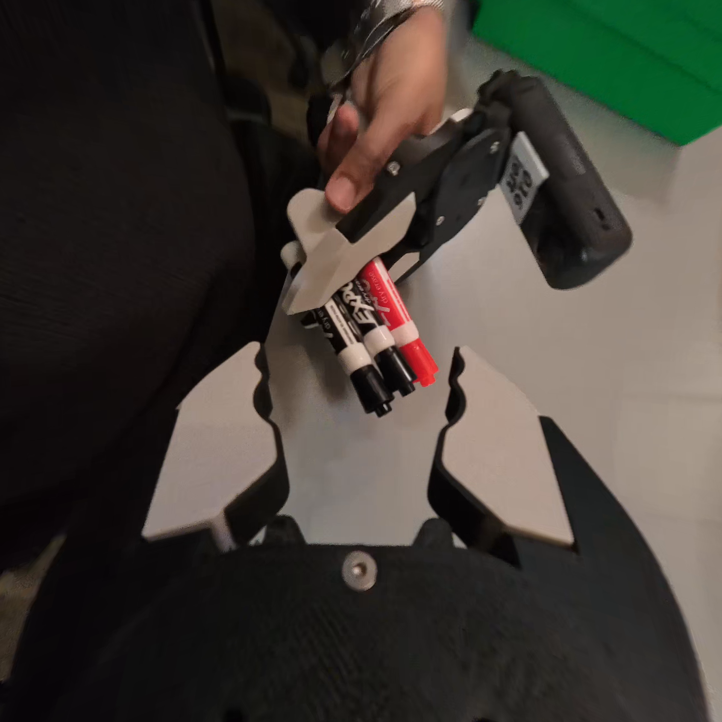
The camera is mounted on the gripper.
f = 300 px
Q1. If you stretched a string from the red marker at column 401, row 335 straight to the spot at pixel column 516, row 651, how long would it be, in centimeters?
A1. About 14.7cm

Q2. At what distance from the camera does the spot at pixel column 18, row 279 appear, in centimeters?
A2. About 12.9cm

Q3. Relative to the camera, is the black markers at column 367, row 359 farther off than the green box at column 610, row 58? Yes or no?
A3. No

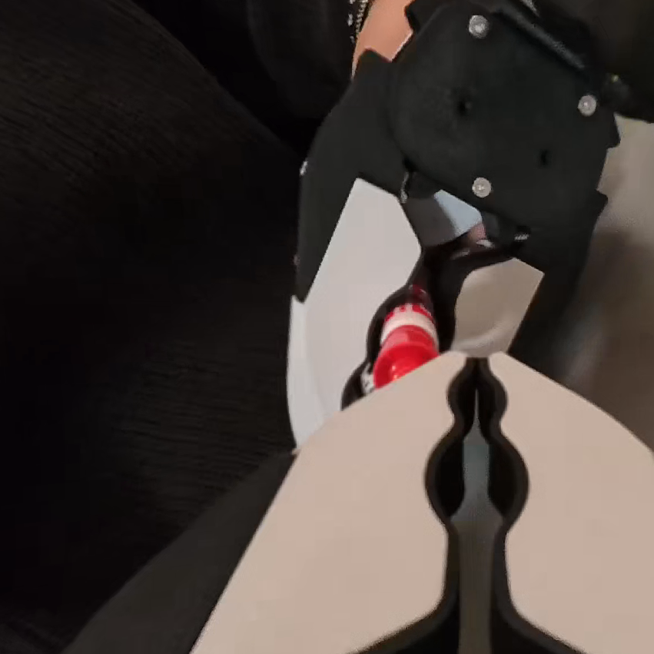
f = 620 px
Q4. If you stretched a string from the red marker at column 401, row 350 straight to the spot at pixel column 629, row 360, how long would it be, in centimeters?
A4. About 8.7cm

Q5. At what distance from the camera does the red marker at column 401, row 350 appear, in centimeters?
A5. About 17.1cm

Q6. Relative to the camera, is the spot at pixel column 187, row 473 farther off than the spot at pixel column 518, row 235? Yes or no?
A6. Yes

